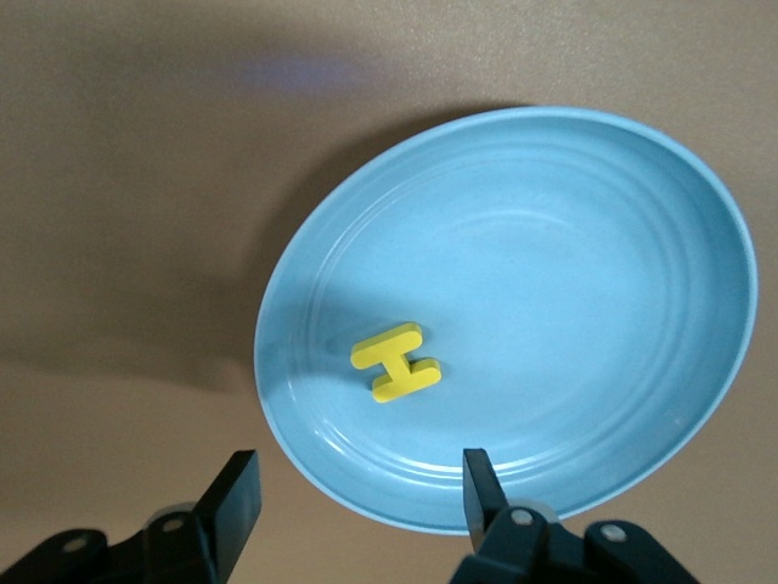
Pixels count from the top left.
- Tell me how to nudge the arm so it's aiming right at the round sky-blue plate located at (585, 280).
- 0.091 meters to the right, 0.061 meters up
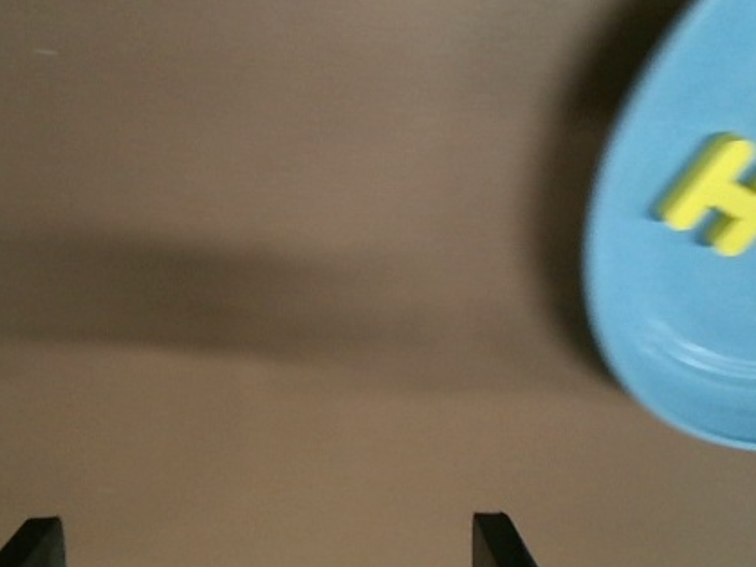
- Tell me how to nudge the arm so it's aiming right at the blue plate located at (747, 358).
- 0.163 meters to the right, 0.019 meters up
